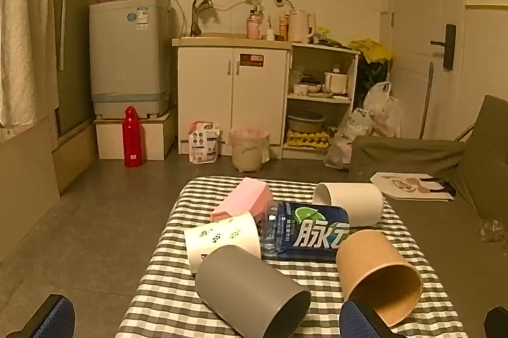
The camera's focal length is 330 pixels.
**Question:** With pixel x growing to the right, is the x of the brown paper cup at (389, 287) minus the x of the grey cup at (263, 303) negative or positive?
**Answer:** positive

**Question:** Sweeping a vertical line from the image's left edge toward its right, would it reach the grey cup at (263, 303) before the brown paper cup at (389, 287)?
**Answer:** yes

